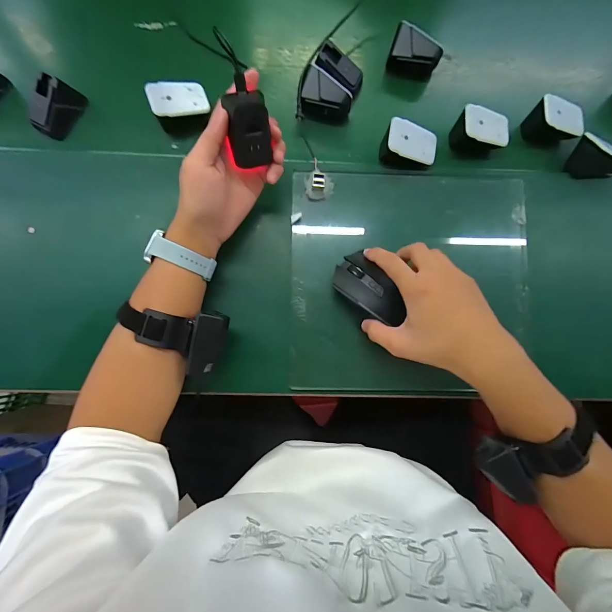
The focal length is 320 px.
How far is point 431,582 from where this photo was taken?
25.4cm

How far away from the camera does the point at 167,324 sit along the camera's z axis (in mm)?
329

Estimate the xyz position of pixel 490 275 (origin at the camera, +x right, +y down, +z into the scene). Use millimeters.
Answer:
(238, -39, 418)

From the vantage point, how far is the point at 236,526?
31.3cm

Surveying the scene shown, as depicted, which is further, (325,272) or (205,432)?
(205,432)

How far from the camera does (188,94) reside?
0.402m

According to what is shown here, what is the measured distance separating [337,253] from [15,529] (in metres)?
0.391

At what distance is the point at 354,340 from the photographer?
400mm

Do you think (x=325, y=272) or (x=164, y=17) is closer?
(x=325, y=272)

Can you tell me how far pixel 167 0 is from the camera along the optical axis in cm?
77.1

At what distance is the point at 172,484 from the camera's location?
313 millimetres

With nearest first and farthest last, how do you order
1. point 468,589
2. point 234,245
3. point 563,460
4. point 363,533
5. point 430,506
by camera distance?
point 468,589 → point 563,460 → point 363,533 → point 430,506 → point 234,245

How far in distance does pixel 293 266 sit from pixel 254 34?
805 millimetres

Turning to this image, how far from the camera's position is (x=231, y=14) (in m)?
0.829

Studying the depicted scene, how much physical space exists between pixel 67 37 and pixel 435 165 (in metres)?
0.965

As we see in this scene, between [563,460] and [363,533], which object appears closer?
[563,460]

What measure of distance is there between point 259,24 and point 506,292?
0.909 m

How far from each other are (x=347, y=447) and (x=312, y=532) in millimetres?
115

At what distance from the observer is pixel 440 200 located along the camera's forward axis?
1.401ft

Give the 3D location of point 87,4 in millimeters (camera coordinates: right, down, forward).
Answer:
(-497, -687, 741)

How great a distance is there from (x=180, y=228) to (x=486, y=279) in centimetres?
37.4

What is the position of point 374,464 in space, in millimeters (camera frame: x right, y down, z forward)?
(84, 195, 398)

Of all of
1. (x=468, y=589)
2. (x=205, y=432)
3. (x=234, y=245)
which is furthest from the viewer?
(x=205, y=432)
